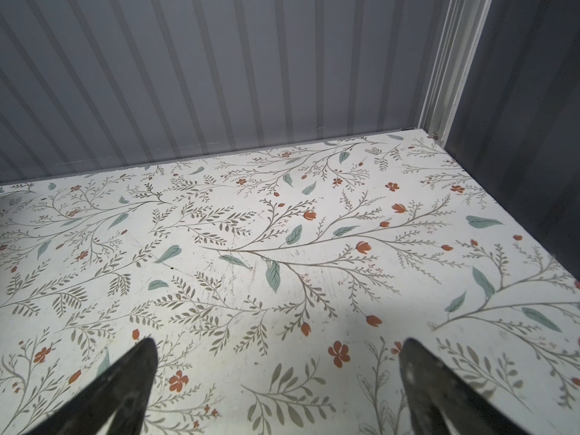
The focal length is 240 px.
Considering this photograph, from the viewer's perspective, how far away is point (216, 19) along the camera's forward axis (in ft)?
1.118

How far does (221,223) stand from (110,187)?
229 mm

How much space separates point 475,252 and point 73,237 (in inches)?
18.54

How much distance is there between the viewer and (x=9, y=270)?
0.280 meters

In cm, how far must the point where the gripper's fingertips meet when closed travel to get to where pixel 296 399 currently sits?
10.5

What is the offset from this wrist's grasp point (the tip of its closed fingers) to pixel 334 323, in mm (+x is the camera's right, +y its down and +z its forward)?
(40, 33, 112)

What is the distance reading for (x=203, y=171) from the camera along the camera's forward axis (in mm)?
394

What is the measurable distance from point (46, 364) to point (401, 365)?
0.282 m

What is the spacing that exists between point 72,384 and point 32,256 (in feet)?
0.642

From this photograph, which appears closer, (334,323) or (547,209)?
(334,323)

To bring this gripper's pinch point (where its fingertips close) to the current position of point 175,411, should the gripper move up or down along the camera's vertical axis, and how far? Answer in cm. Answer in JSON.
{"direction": "down", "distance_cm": 8.1}

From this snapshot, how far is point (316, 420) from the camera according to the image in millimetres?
165

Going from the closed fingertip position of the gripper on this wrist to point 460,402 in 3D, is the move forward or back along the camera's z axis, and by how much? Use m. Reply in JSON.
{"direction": "back", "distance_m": 0.027}

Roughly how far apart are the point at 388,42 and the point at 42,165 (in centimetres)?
66.6

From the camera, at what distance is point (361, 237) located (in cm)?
26.9

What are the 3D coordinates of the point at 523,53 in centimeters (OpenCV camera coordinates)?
(26.4, -17.3, 28.4)

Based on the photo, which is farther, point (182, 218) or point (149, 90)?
point (149, 90)

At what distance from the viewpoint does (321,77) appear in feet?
1.305

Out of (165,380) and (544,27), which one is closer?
(165,380)

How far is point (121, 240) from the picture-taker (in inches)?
11.84

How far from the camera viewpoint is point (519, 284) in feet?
0.715

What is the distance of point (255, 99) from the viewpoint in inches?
16.30

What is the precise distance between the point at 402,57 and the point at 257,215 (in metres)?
0.329

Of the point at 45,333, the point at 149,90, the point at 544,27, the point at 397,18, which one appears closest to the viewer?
the point at 45,333

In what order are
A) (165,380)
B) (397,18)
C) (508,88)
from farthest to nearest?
(397,18) > (508,88) > (165,380)

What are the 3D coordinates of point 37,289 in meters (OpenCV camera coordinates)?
(-0.278, 0.074, 0.258)

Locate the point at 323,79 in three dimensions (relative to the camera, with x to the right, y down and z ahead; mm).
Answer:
(54, -212, 401)
